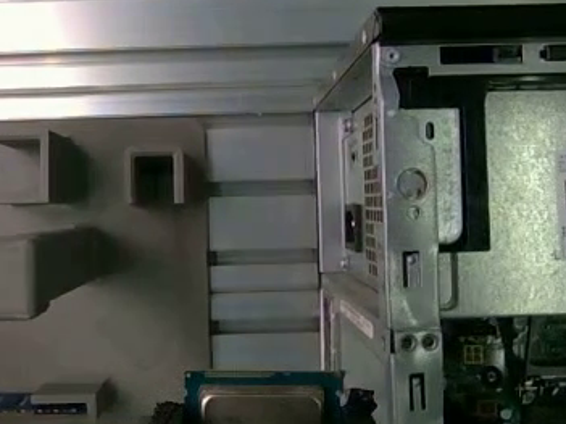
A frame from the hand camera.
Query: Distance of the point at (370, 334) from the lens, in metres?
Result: 0.232
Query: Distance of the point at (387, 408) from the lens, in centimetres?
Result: 20.9
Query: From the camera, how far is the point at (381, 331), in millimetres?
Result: 215
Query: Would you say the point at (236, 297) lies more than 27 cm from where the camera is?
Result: yes
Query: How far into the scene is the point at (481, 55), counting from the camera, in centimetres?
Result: 21.1
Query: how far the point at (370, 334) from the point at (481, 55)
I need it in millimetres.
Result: 102
